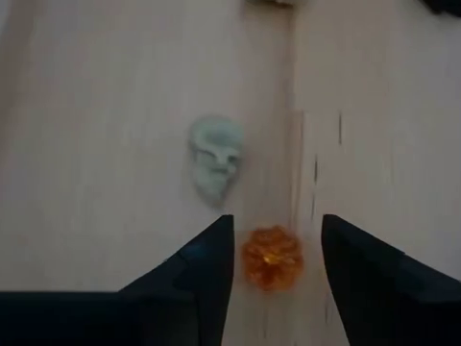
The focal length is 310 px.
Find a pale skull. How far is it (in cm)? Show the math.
Position in the image: (217, 135)
Opposite edges: (216, 115), (216, 205)
Apparent span = 205 - 115 = 90 px
Physical span ≈ 3.9 cm
Depth = focal length × physical span / apparent span = 310 × 3.9 / 90 = 13.4 cm
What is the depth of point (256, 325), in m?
0.116
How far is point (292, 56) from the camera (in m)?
0.145
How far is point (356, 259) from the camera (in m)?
0.077
